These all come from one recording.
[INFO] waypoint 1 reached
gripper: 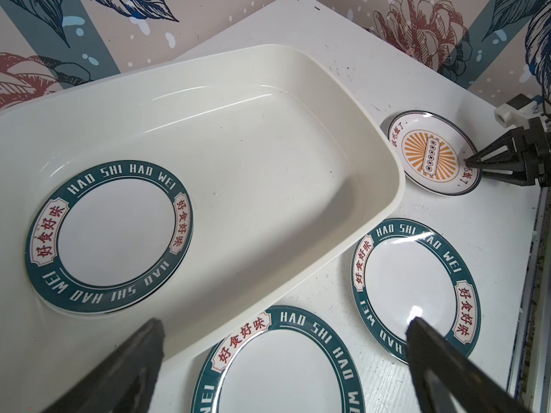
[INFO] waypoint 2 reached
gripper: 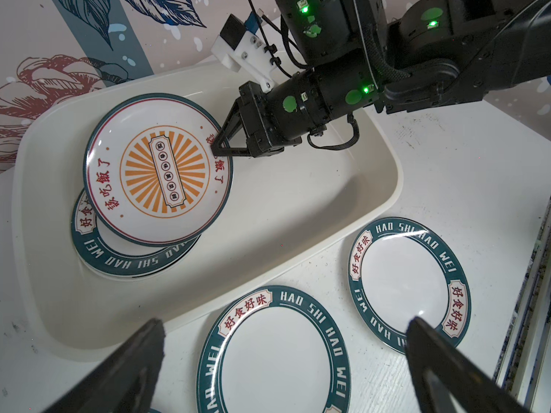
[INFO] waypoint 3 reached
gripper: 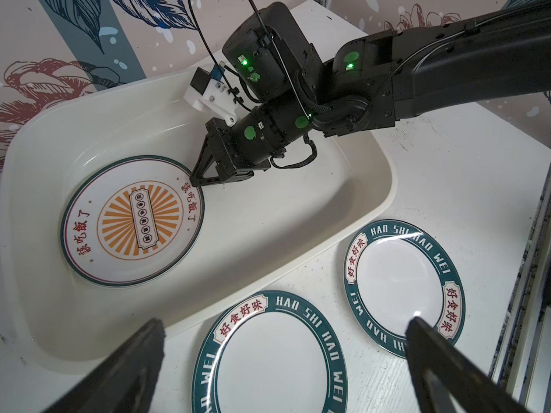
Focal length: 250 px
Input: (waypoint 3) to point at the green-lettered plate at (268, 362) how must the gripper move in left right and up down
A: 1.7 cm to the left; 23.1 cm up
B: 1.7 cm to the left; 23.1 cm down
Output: B
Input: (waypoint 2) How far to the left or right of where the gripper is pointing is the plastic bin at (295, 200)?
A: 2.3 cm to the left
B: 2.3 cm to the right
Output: B
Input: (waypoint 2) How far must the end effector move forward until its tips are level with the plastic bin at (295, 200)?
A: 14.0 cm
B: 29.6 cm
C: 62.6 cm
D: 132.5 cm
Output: B
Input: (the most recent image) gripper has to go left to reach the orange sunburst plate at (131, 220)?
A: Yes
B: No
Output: A
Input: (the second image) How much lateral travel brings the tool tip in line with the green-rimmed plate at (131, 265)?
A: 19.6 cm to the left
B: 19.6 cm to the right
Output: A
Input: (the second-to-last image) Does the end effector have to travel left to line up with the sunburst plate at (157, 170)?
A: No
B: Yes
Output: B
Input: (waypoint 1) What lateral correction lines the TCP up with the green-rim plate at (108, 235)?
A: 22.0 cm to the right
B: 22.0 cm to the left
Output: B
